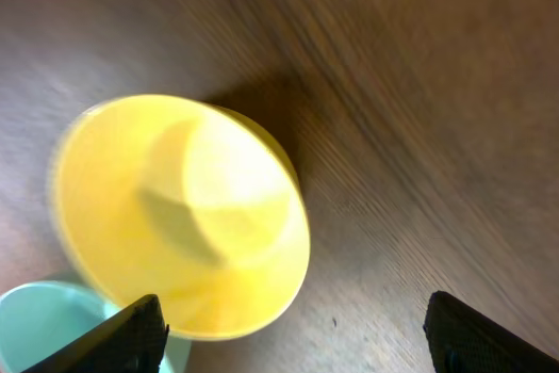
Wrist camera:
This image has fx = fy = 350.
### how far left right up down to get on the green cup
left: 17.2 centimetres; down: 10.4 centimetres

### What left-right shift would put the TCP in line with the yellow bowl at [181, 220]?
left: 6.9 centimetres

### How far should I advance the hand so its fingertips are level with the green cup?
about 9.7 centimetres

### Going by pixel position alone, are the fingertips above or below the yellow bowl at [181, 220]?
below

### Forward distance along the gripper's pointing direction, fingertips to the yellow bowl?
about 10.6 centimetres

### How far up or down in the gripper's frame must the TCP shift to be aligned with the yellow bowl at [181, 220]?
down: 3.5 centimetres

